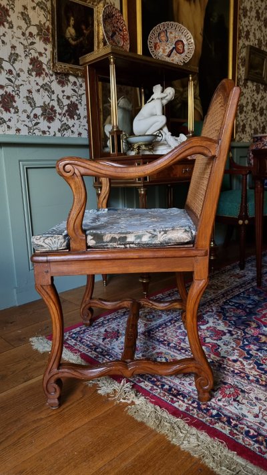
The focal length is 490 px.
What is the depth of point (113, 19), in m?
2.341
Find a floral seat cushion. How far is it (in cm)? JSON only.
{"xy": [124, 229], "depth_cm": 145.9}
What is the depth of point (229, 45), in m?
3.329
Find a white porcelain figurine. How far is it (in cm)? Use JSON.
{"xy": [157, 120], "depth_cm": 238.0}
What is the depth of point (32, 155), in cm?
227.6
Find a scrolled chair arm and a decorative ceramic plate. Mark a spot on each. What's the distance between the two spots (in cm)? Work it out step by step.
Scrolled chair arm: pixel (117, 172), depth ≈ 139.4 cm
Decorative ceramic plate: pixel (115, 28), depth ≈ 235.9 cm
Offset across the image ≈ 81.9 cm
Depth offset = 235.9 - 139.4 = 96.5 cm
Total distance = √(offset across the image² + depth offset²) = √(81.9² + 96.5²) = 126.6 cm
